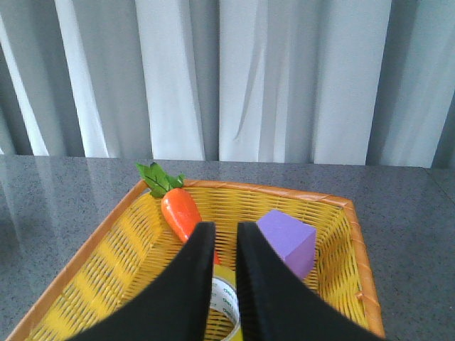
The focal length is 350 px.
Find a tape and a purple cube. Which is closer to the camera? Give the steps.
Tape: pixel (223, 301), depth ≈ 9.4 cm
Purple cube: pixel (291, 237), depth ≈ 38.1 cm
Compare the depths: 9.4 < 38.1
Closer to the camera: tape
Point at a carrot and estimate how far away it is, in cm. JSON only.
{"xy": [179, 209], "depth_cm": 44.0}
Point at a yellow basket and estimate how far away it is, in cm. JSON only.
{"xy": [133, 244], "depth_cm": 41.7}
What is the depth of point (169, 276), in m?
0.080
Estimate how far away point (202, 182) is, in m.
0.482
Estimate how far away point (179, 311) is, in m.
0.066
